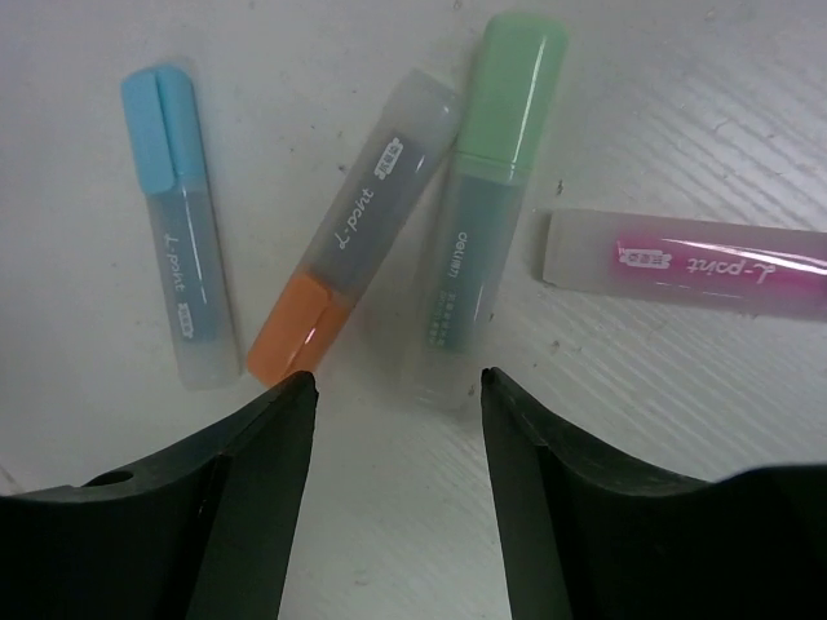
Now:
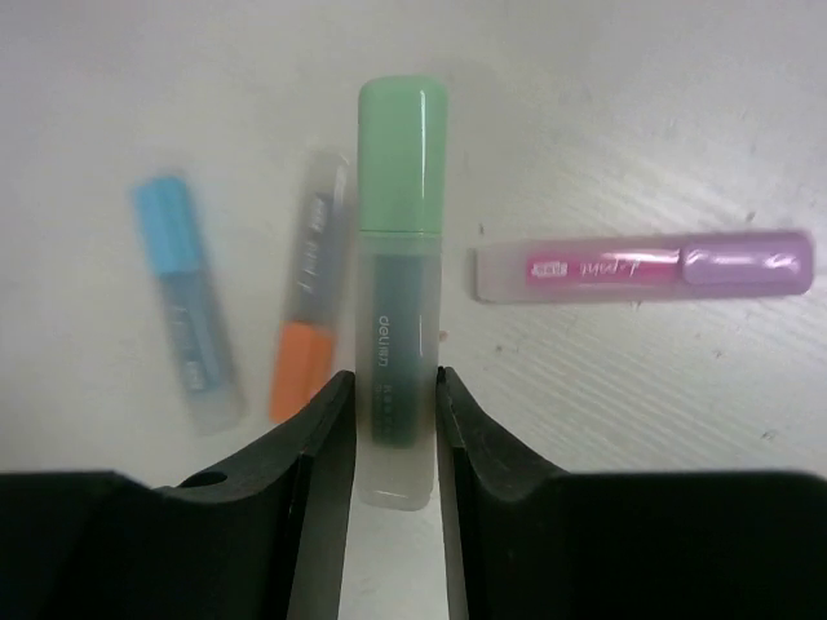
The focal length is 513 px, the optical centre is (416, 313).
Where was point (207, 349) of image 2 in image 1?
[201, 291]
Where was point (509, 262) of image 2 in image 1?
[591, 238]
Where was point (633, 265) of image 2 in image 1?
[766, 270]
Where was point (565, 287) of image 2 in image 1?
[661, 283]
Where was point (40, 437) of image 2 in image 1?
[21, 356]
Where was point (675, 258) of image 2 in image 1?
[823, 271]
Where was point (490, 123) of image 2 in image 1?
[598, 39]
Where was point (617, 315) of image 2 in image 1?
[720, 328]
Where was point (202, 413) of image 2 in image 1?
[192, 363]
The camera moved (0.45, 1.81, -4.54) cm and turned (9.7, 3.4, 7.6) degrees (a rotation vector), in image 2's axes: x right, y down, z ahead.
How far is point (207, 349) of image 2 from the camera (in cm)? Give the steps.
Match in image 1: (201, 291)
Lens distortion: small
Corrected for the turn = (201, 291) rotated by (-9.7, -3.4, -7.6) degrees = (166, 411)
Parallax in y = 411 - 349 = 62 px
Pixels from centre = 411 - 313 = 98 px
Depth = (focal length × move down - pixels from centre × move ahead) / parallax = (513 × 1.81 - 98 × (-4.54)) / 62 = (928.53 - (-444.92)) / 62 = 1373.45 / 62 = 22.2 cm
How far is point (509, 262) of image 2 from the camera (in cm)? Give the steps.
Match in image 1: (591, 238)
Lens distortion: small
Corrected for the turn = (591, 238) rotated by (-9.7, -3.4, -7.6) degrees = (550, 306)
Parallax in y = 306 - 262 = 44 px
Pixels from centre = 306 - 313 = -7 px
Depth = (focal length × move down - pixels from centre × move ahead) / parallax = (513 × 1.81 - (-7) × (-4.54)) / 44 = (928.53 - 31.78) / 44 = 896.75 / 44 = 20.4 cm
